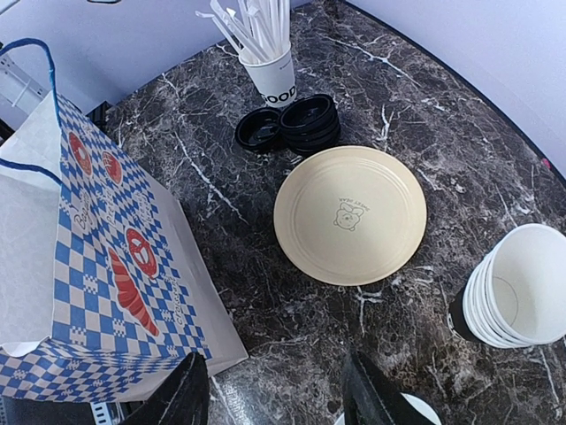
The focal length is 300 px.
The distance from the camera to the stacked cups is 17 centimeters.
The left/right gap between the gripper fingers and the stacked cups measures 19 centimeters right.
